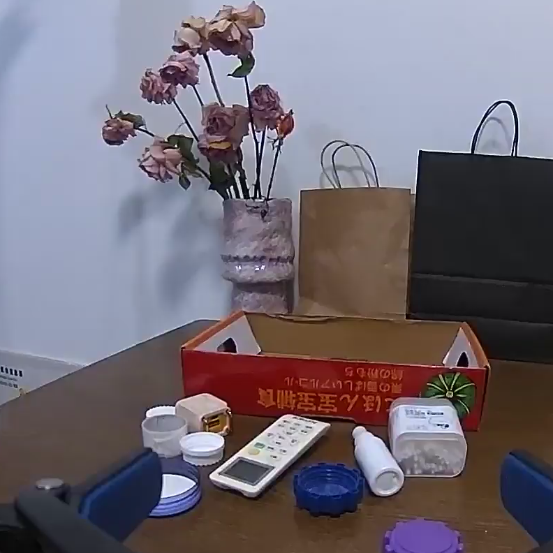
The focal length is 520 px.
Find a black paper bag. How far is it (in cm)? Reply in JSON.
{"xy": [492, 221], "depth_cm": 79.0}
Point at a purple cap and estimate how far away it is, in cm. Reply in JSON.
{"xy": [419, 549], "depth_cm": 31.1}
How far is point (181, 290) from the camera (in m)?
1.093
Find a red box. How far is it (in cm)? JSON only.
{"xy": [267, 363], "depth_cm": 54.6}
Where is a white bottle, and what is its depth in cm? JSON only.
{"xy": [375, 461], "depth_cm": 41.6}
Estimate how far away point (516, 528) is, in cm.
35.7
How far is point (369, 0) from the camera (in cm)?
85.7
